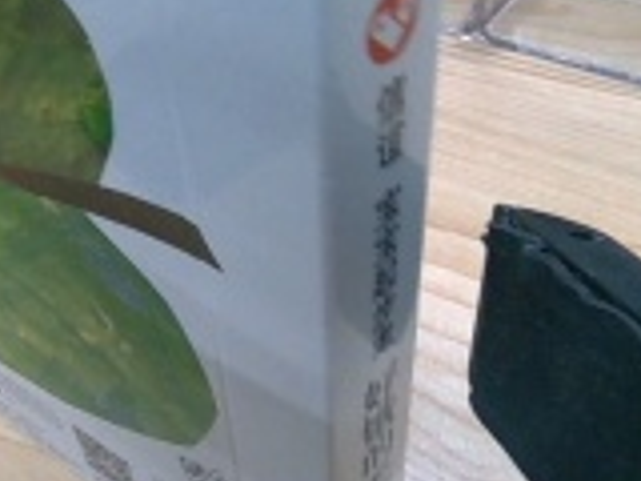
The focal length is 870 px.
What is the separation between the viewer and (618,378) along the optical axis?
83 mm

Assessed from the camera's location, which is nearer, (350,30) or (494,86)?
(350,30)

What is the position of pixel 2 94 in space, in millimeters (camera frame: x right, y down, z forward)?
(-36, -16, 93)

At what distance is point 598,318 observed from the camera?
0.280 feet

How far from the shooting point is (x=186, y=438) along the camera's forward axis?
0.13 meters

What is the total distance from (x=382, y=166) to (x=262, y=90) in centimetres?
1.6

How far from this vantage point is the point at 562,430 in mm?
92

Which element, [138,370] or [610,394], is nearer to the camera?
[610,394]

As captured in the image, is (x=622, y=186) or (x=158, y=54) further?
(x=622, y=186)

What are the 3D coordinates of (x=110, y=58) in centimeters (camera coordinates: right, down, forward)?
(-2.0, -1.7, 8.0)

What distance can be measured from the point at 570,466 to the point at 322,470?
33 millimetres

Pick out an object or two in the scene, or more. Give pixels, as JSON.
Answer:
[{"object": "book", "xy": [118, 158]}]

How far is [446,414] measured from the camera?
0.606 ft

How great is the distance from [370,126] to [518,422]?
3.8 cm

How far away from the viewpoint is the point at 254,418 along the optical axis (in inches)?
4.56

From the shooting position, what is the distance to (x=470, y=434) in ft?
0.59

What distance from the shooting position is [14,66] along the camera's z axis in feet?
0.29

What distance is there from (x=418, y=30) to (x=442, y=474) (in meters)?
0.11
